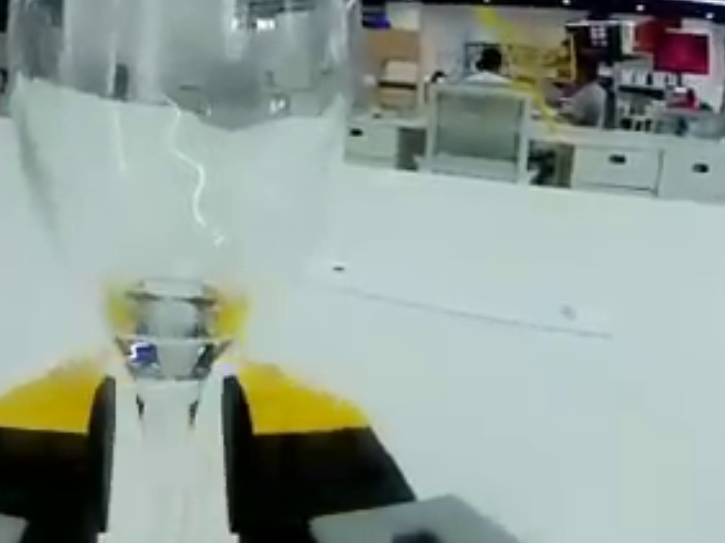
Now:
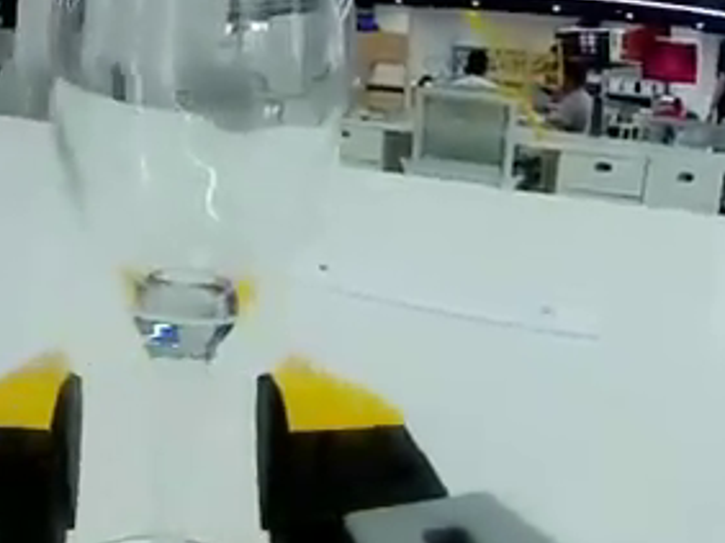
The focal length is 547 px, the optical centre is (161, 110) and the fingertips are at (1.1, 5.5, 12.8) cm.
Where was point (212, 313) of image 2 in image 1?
[198, 330]
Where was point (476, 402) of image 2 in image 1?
[490, 409]
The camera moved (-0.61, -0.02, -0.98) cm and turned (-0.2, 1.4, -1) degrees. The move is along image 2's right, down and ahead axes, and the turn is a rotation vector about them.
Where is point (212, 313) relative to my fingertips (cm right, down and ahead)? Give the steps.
Match in image 1: (198, 330)
Lens distortion: small
Corrected for the turn = (198, 330) rotated by (0.2, -1.4, 1) degrees = (181, 328)
Parallax in x = 181 - 212 = -31 px
Pixels from centre = 181 - 161 = 20 px
Depth = (focal length * move right - pixels from centre * move ahead) / parallax = (547 * (-0.61) - 20 * (-0.98)) / (-31) = (-333.67 - (-19.6)) / (-31) = -314.07 / (-31) = 10.1 cm
Right of the camera ≈ 1.0 cm
Down from the camera ≈ 4.0 cm
Offset = (right, down, depth) - fingertips = (1.0, 4.0, 10.1) - (1.1, 5.5, 12.8) = (-0.1, -1.5, -2.7) cm
Between the fingers? maybe
